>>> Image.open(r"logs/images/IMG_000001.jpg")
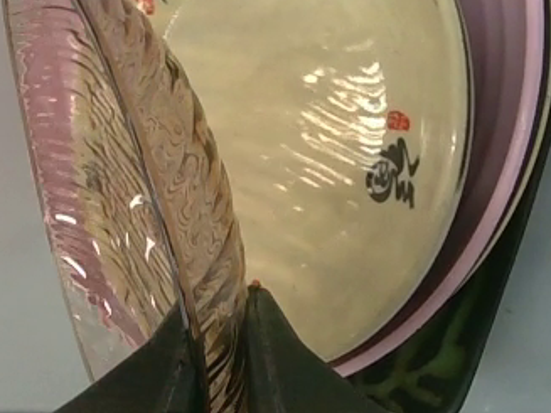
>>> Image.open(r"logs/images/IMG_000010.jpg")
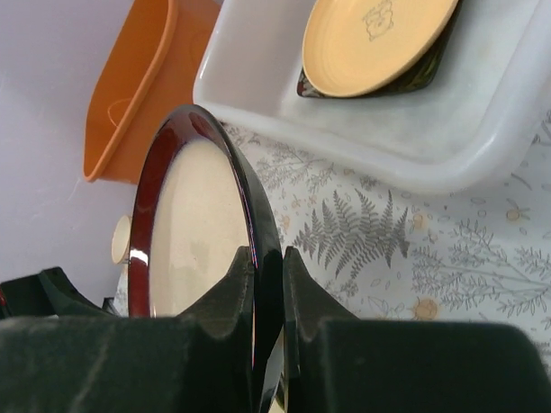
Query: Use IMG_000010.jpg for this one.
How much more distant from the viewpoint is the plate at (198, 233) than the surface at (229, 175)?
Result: about 3.1 cm
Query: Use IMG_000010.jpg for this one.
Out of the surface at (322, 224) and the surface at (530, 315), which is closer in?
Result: the surface at (530, 315)
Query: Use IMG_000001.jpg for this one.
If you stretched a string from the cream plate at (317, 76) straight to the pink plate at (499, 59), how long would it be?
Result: about 5.0 cm
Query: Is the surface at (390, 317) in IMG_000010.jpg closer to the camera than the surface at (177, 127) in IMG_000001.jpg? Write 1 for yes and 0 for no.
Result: 0
